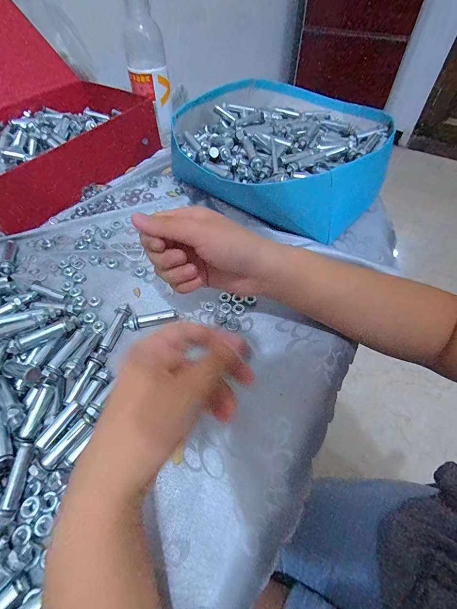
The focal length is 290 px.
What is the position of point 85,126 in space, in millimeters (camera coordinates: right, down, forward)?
(-210, -262, 427)

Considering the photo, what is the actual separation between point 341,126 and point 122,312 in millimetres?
380

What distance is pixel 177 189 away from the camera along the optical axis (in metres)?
0.443

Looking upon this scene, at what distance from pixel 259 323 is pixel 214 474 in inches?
5.73

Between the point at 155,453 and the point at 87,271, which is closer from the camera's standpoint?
the point at 155,453

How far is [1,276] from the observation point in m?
0.334

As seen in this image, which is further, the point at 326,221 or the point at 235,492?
the point at 326,221

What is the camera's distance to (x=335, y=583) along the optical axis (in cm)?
31.2

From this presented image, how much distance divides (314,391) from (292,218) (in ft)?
0.674

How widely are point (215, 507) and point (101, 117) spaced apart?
60.0cm

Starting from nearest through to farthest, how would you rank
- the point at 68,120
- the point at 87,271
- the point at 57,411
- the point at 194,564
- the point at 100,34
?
1. the point at 194,564
2. the point at 57,411
3. the point at 87,271
4. the point at 68,120
5. the point at 100,34

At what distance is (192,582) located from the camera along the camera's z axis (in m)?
0.190

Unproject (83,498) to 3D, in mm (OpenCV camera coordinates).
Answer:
(-68, 91, 137)

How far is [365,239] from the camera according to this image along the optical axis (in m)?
0.383

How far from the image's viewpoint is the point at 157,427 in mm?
155

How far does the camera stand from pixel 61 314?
30.0 centimetres

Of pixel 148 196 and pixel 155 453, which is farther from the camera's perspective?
pixel 148 196

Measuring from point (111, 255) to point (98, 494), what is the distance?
0.284 metres

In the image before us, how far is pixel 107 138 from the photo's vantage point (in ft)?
1.427

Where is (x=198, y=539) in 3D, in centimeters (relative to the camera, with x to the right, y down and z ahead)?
(-2.1, 16.4, 20.3)

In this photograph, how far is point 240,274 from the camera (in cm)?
23.5

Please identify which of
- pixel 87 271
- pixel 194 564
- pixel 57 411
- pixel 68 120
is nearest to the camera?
pixel 194 564

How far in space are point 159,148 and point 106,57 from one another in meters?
0.290
